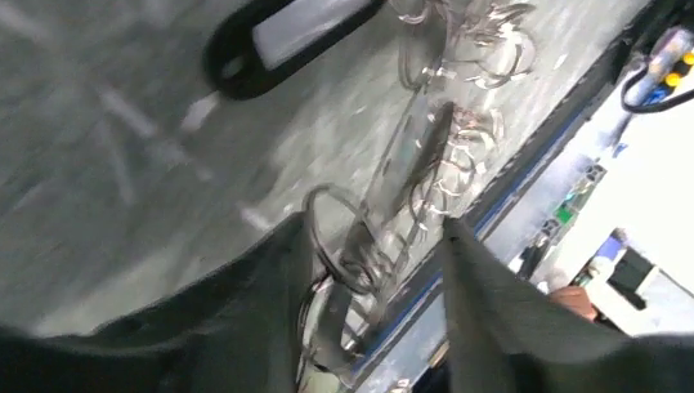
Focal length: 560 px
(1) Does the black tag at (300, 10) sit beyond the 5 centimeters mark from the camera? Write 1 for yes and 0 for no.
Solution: 1
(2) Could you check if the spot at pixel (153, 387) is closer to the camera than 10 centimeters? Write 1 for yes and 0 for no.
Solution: 1
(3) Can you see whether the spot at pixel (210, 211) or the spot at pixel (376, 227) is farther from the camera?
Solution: The spot at pixel (376, 227) is the farther one.
